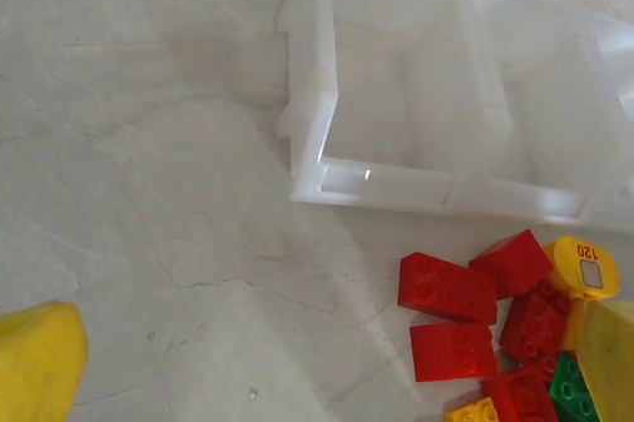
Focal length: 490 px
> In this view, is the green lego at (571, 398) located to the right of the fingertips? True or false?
True
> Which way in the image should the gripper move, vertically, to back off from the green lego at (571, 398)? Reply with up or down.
Up
